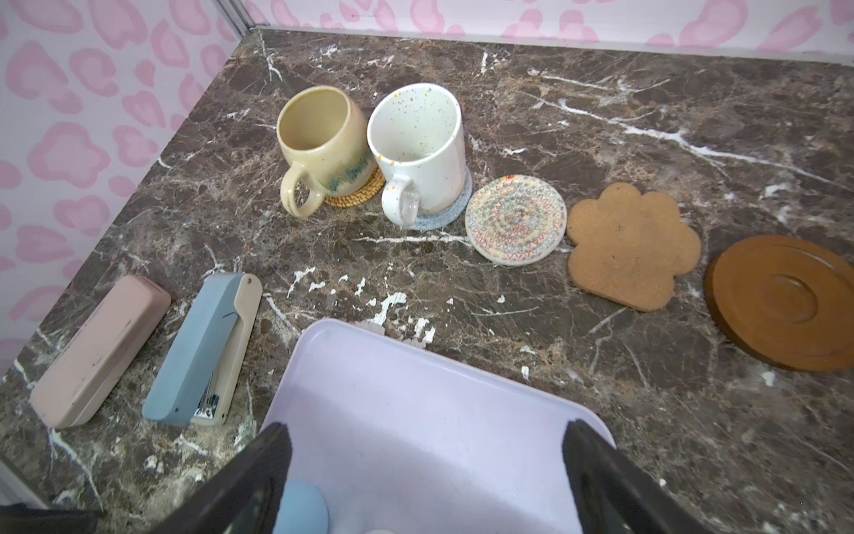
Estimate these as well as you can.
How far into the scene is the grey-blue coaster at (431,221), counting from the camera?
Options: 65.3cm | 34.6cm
34.6cm
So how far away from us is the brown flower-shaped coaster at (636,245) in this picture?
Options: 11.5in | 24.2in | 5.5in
11.5in
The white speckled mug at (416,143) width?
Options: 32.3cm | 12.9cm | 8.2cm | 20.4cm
8.2cm
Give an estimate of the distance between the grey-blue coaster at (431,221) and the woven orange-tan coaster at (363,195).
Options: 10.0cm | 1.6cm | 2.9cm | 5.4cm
10.0cm
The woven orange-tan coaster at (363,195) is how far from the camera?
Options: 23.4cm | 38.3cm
38.3cm
